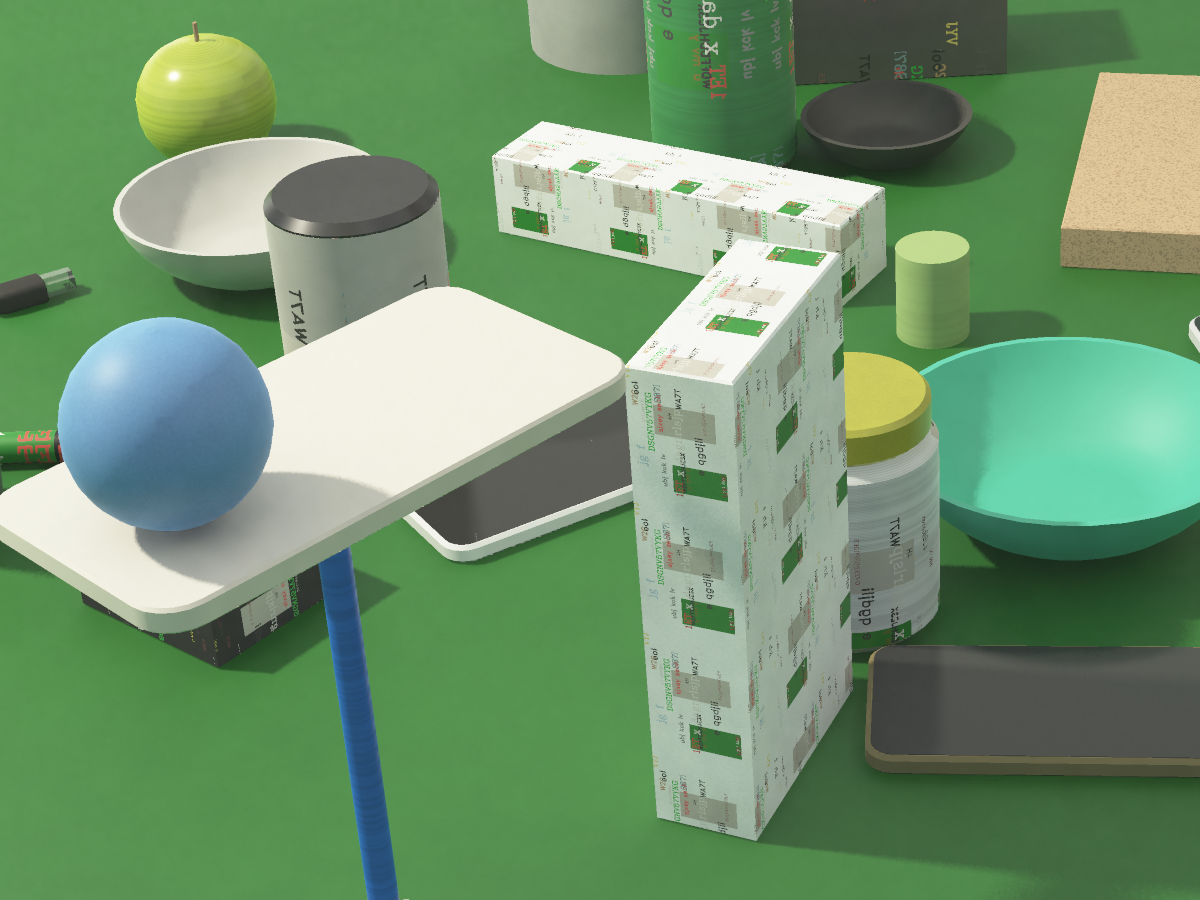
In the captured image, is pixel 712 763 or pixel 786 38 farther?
pixel 786 38

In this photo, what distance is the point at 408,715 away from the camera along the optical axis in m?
0.998

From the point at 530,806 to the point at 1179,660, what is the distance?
0.241m

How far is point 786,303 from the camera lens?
872 mm

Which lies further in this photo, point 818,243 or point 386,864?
point 818,243

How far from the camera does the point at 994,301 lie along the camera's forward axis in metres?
1.242

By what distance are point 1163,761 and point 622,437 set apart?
0.303 meters

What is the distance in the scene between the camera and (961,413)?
3.661ft

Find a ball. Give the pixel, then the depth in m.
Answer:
(165, 424), 0.694 m

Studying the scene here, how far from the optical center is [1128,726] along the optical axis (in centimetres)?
94.8

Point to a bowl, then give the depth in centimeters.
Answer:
(1067, 445), 111.7 centimeters

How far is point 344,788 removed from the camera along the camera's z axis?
3.158 ft

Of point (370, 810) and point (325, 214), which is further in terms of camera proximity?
point (325, 214)

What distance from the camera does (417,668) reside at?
1023mm

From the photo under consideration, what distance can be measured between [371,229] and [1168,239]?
0.380m

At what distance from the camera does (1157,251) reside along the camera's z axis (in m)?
1.250

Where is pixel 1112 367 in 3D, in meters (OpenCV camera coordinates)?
(0.212, -0.034, 1.120)

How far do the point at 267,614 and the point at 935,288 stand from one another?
1.116 feet

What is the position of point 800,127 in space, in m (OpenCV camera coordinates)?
(0.105, -0.169, 1.423)
